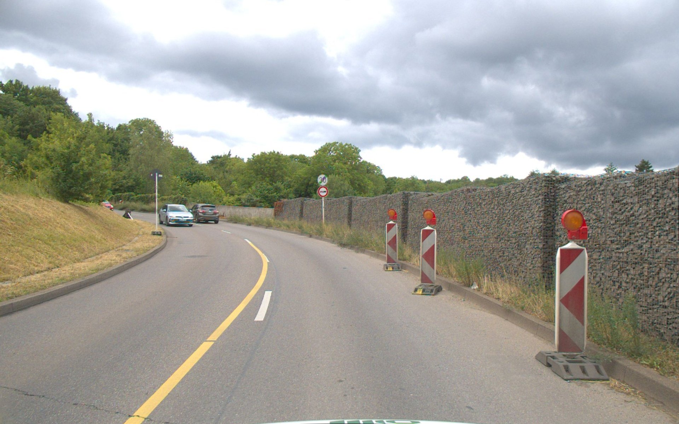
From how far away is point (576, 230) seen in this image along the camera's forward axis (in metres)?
9.07

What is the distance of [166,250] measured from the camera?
21578 mm

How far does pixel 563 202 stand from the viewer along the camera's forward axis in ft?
31.5

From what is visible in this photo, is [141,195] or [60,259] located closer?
[60,259]

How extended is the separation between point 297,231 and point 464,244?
22.3 metres

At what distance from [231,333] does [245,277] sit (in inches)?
246

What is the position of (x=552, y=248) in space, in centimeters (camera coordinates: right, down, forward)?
(352, 65, 970)

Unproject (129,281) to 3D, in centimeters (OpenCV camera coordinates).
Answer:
(-473, 153, 1250)

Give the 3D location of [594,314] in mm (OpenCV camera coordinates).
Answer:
(2678, 1082, 6134)

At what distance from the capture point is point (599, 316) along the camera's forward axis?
20.0 feet

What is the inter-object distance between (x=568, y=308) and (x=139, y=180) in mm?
78103

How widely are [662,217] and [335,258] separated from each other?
1247 centimetres

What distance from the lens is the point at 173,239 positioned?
28489 millimetres

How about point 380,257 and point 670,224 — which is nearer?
point 670,224

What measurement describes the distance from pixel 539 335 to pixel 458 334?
0.99m

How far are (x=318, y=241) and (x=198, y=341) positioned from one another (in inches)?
797

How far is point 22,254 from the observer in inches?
517

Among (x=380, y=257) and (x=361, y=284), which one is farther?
(x=380, y=257)

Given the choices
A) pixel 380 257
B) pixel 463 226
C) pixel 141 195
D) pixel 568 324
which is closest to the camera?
pixel 568 324

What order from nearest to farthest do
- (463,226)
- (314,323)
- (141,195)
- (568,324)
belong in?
(568,324) < (314,323) < (463,226) < (141,195)

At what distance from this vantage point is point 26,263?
41.8ft

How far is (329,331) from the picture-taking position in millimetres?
7368

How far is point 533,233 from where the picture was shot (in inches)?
399
